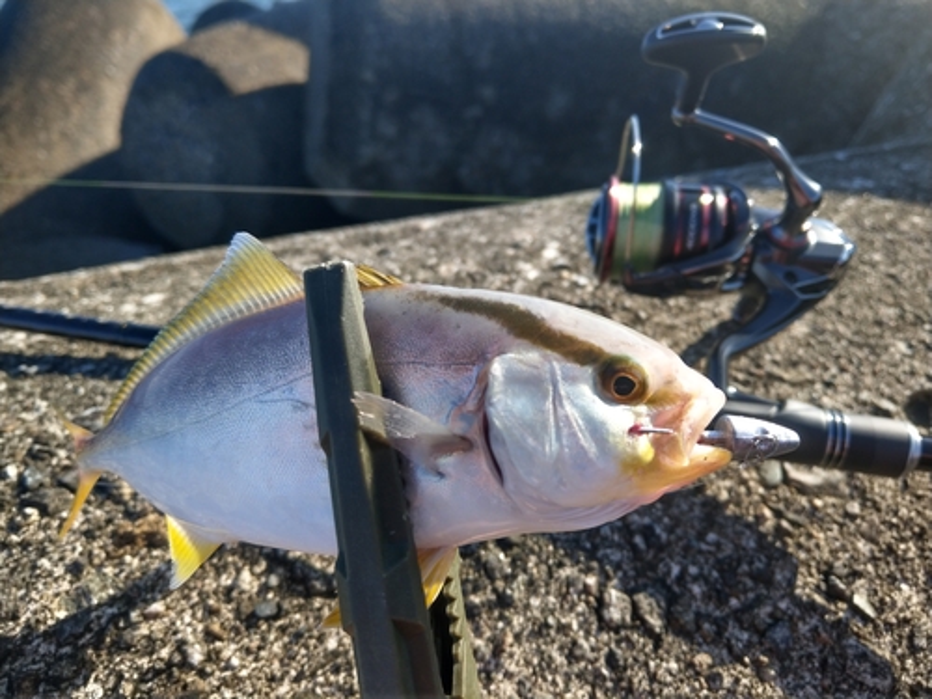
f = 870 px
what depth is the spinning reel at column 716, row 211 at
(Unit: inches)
Around 13.4 inches.
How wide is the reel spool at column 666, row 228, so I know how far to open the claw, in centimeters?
It measures about 4.6 centimeters.
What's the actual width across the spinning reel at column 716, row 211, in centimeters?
About 9.2 centimeters across.
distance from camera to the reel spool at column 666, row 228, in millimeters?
Roughly 339 millimeters from the viewpoint.
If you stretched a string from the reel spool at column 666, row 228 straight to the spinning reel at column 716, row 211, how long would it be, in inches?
roughly 0.8 inches
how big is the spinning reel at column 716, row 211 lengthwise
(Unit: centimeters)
I make the spinning reel at column 716, row 211 about 13.2 centimeters.
